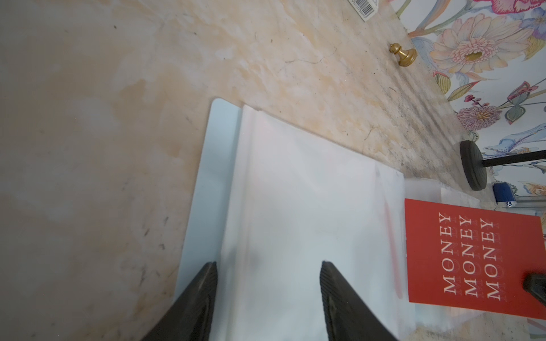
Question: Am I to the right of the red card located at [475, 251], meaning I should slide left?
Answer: No

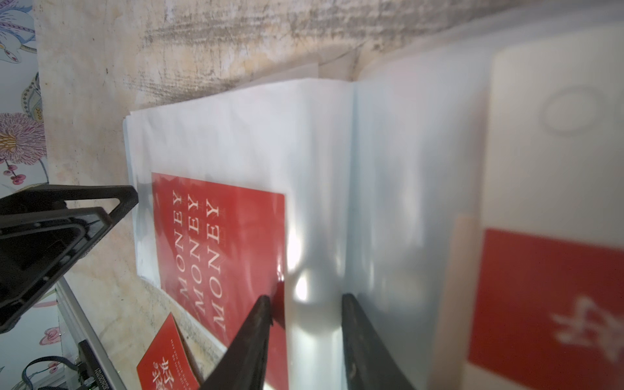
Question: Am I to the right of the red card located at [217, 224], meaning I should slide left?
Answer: Yes

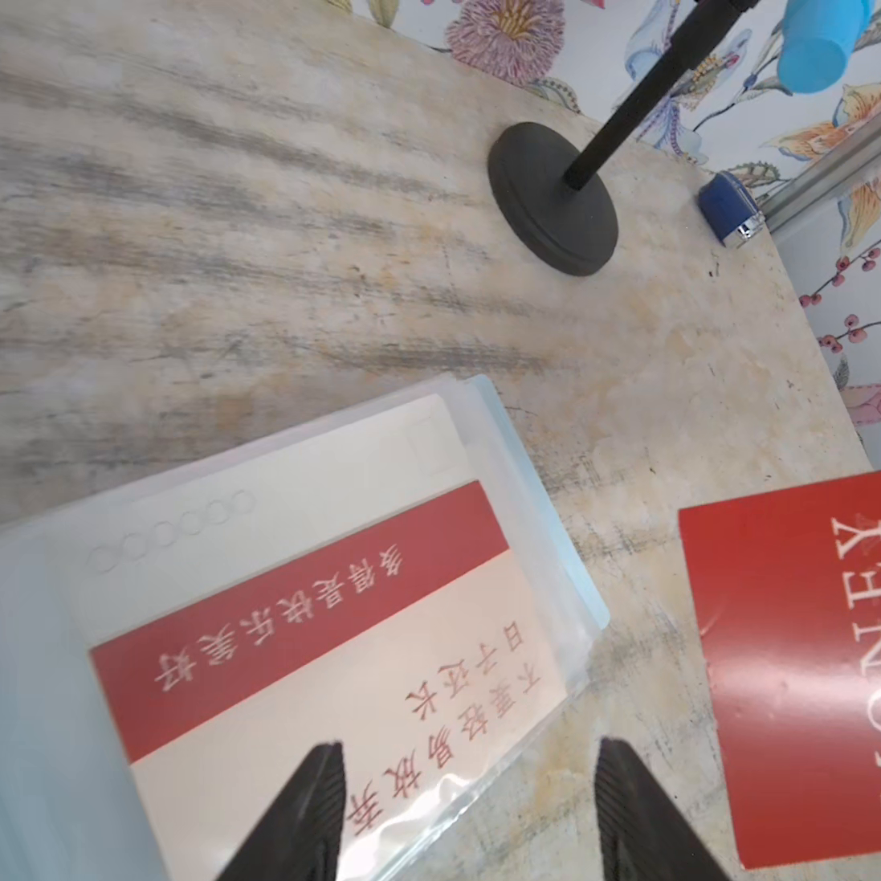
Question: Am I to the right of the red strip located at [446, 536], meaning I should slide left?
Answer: Yes

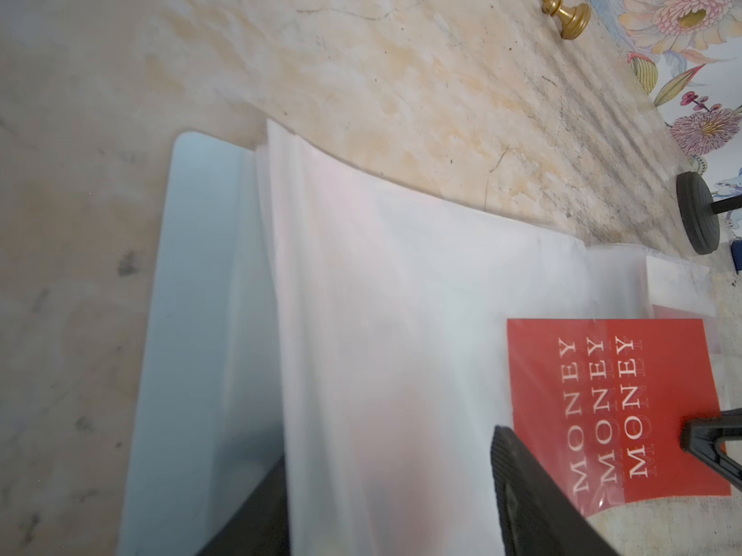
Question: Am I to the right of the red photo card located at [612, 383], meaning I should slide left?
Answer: No

